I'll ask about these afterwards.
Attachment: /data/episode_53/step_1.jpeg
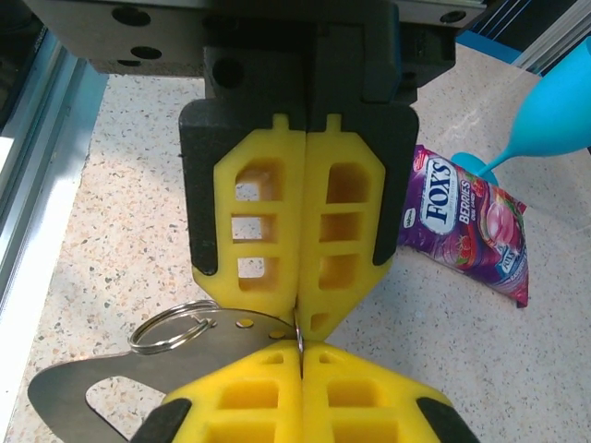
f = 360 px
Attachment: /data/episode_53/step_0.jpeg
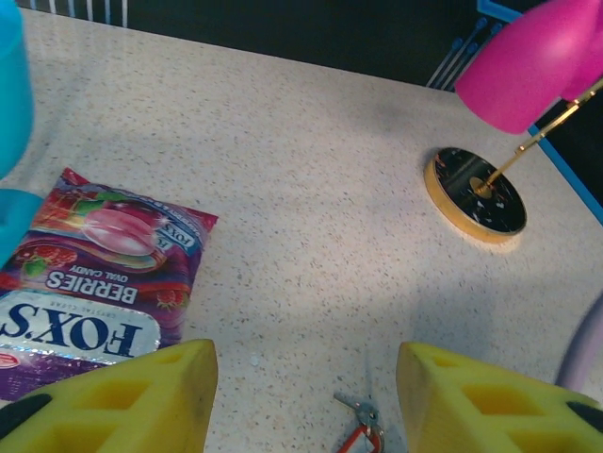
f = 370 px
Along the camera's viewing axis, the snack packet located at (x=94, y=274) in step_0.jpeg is 10 in out.
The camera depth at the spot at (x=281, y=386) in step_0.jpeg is 11 in.
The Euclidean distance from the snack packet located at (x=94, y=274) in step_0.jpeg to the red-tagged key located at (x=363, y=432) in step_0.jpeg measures 9 in.
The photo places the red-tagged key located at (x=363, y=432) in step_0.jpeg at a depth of 11 in.
